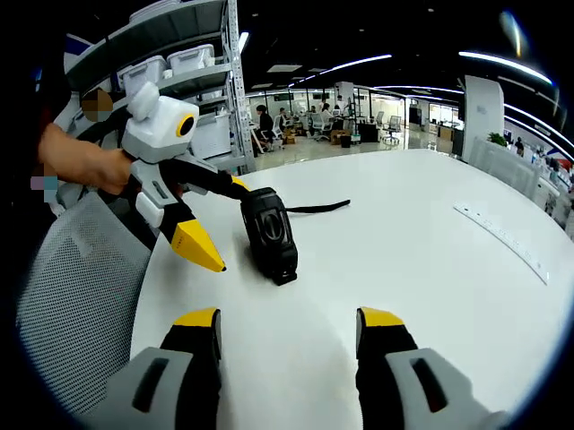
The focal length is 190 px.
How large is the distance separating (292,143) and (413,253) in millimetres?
5077

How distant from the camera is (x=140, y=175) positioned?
126 mm

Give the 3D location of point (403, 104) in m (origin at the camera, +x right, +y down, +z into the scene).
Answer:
(3.931, -4.083, 4.784)

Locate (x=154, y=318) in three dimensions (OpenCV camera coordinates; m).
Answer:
(-0.160, 0.115, 0.160)

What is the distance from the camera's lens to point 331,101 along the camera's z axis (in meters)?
5.221

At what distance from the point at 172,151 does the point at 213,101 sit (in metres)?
1.998

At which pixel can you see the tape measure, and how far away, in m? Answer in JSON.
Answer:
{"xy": [270, 231], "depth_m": 0.187}

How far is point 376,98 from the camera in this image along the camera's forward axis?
4880 mm

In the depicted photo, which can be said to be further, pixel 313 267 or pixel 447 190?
pixel 447 190

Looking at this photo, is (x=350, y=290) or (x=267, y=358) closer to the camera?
(x=267, y=358)

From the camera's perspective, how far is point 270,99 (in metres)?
5.244

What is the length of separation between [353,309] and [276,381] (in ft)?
0.321

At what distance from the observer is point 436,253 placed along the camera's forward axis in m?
0.200

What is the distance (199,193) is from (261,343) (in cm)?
20.4

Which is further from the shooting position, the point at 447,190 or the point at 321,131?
the point at 321,131

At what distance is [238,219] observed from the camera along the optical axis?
0.333m

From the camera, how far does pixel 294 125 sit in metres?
5.454

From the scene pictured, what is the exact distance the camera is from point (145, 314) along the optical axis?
0.162m
